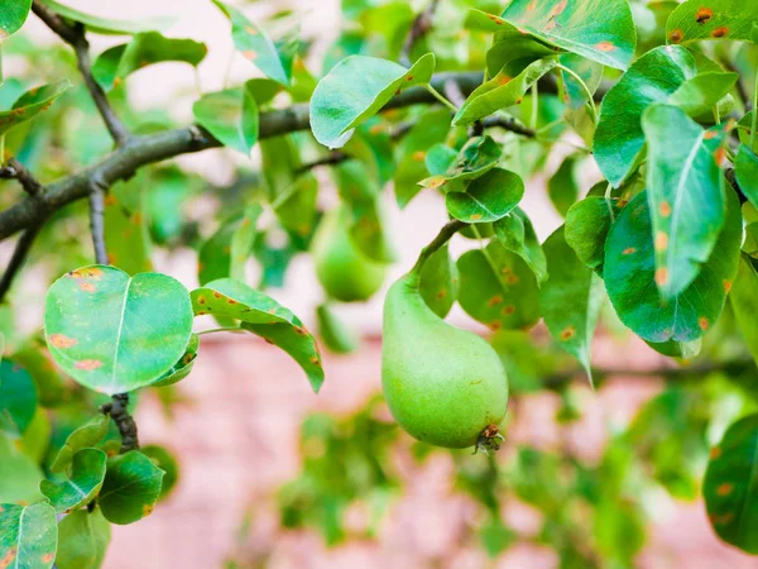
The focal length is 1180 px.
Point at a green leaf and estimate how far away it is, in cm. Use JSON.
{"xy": [682, 194], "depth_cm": 36.4}
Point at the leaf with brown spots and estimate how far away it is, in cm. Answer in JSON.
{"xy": [643, 273], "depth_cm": 41.7}
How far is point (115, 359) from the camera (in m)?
0.392
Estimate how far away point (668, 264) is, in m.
0.354
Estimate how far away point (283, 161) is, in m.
0.668
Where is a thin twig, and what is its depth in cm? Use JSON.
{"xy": [97, 221], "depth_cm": 51.2}
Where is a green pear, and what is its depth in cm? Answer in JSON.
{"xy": [439, 373], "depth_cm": 44.7}
